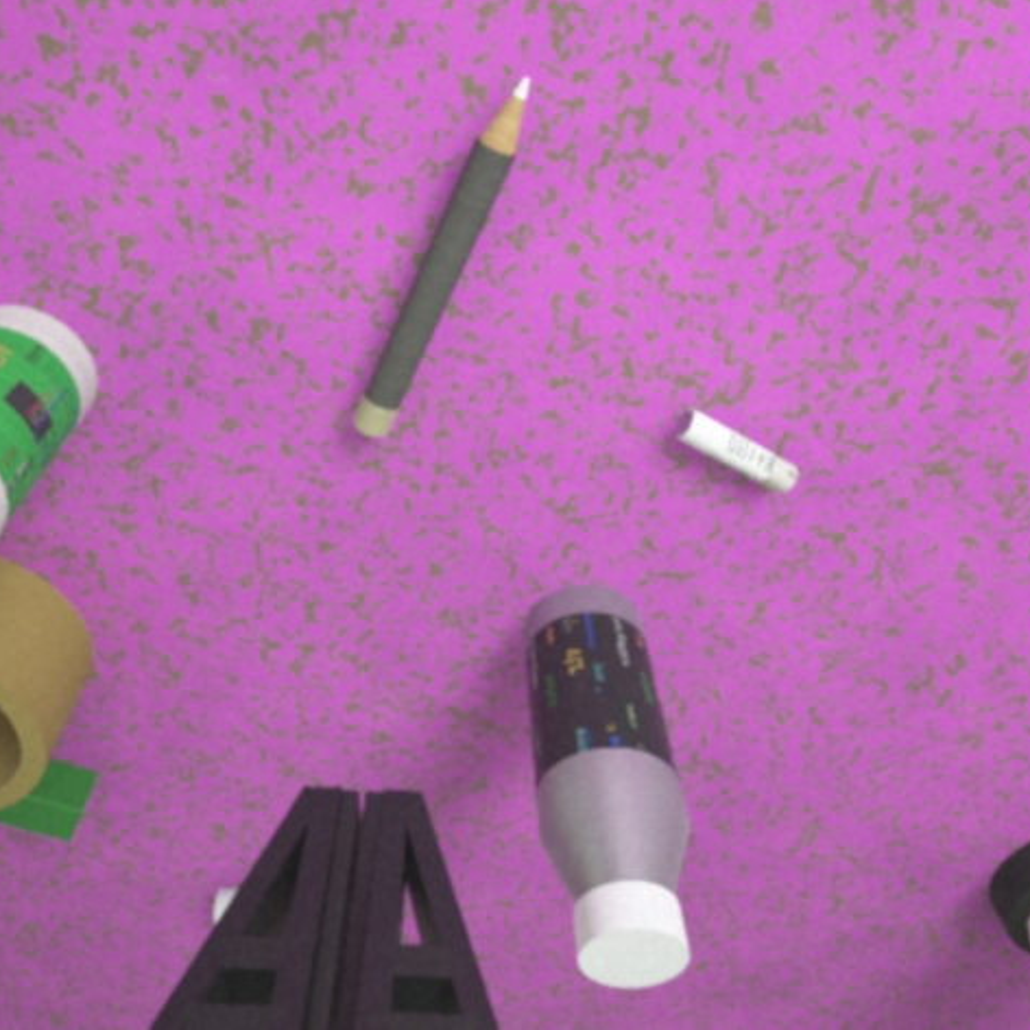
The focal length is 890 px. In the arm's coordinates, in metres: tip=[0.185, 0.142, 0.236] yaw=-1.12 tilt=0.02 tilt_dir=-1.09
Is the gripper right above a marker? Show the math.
Marker: at (441, 267)
Going straight down, the gripper lands at: (419, 306)
Gap right in the image ≈ 0.007 m
Gap up in the image ≈ 0.014 m
Image right, in the arm's axes = (cos(yaw), sin(yaw)) = (cos(-1.12), sin(-1.12)) = (0.436, -0.900)
Image up, in the arm's axes = (-sin(yaw), cos(yaw)) = (0.900, 0.436)
Move = gap right · image right + gap up · image up = 0.007 · (0.436, -0.900) + 0.014 · (0.900, 0.436) = (0.016, 0.000) m
Goal = tip + move = (0.185, 0.142) + (0.016, 0.000) = (0.201, 0.142) m
Distance to move = √(0.016² + 0.000²) = 0.016 m
Lined up (within 0.02 m)? 0.016 < 0.02, so yes
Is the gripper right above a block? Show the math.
Block: at (49, 801)
Going straight down, the gripper lands at: (419, 306)
Gap right in the image ≈ -0.156 m
Gap up in the image ≈ -0.229 m
Image right, in the arm's axes = (cos(yaw), sin(yaw)) = (cos(-1.12), sin(-1.12)) = (0.436, -0.900)
Image up, in the arm's axes = (-sin(yaw), cos(yaw)) = (0.900, 0.436)
Move = gap right · image right + gap up · image up = -0.156 · (0.436, -0.900) + (-0.229) · (0.900, 0.436) = (-0.274, 0.041) m
Goal = tip + move = (0.185, 0.142) + (-0.274, 0.041) = (-0.089, 0.183) m
Distance to move = √((-0.274)² + 0.041²) = 0.277 m
Lined up (within 0.02 m)? 0.277 ≥ 0.02, so no
